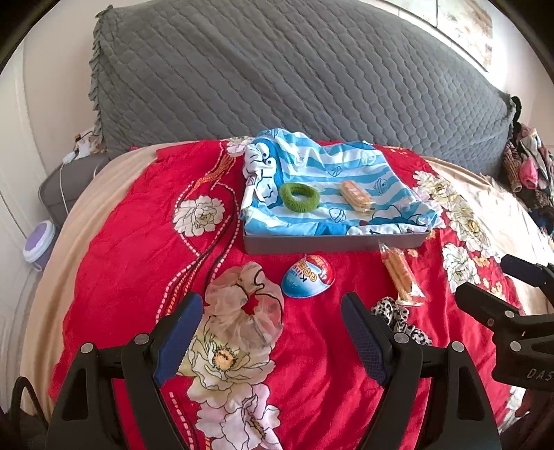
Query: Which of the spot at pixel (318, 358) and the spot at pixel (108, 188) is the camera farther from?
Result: spot at pixel (108, 188)
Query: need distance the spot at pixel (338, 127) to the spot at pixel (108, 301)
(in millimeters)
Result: 743
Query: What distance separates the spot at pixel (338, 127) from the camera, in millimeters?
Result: 618
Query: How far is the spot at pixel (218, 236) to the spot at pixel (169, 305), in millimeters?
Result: 125
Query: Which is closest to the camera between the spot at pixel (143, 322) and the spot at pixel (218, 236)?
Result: spot at pixel (143, 322)
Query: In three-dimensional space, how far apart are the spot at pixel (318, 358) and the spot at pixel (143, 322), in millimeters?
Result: 208
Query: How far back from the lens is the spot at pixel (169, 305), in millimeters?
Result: 231
